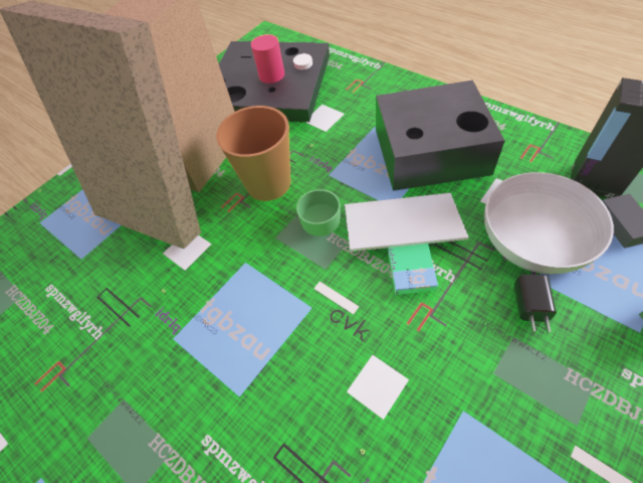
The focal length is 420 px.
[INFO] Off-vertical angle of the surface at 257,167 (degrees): 8 deg
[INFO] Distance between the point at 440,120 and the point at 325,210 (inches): 6.6 inches
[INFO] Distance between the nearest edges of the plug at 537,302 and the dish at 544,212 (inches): 0.3 inches
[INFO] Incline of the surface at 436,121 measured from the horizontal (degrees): 0 deg
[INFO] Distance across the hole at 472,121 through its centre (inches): 1.4 inches
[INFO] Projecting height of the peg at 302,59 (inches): 0.3 inches
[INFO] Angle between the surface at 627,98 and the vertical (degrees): 89 deg
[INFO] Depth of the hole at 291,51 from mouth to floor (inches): 0.4 inches
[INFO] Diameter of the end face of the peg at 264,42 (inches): 1.5 inches
